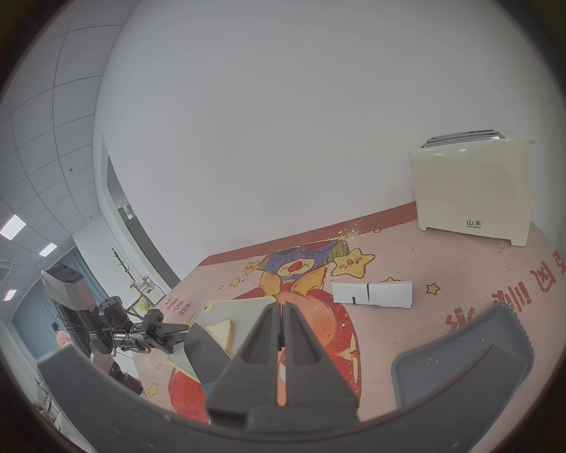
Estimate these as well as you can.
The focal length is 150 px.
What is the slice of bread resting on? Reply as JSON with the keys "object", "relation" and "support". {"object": "slice of bread", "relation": "on", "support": "pale board"}
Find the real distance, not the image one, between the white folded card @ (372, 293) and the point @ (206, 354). Approx. 11.5 inches
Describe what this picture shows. A fisheye view over a gripper shows a table with a colorful cartoon-patterned cover, holding a cream toaster, a grey tray, a white object with black marks and a slice of bread on a pale board, with another robot arm at the left.
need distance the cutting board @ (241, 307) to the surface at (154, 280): Approx. 123.6 inches
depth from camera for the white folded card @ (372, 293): Approx. 7.1 inches
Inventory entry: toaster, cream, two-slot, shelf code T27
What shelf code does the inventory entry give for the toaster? Shelf code T27
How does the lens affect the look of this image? The wide fisheye lens bends straight lines and leaves dark, rounded corners.
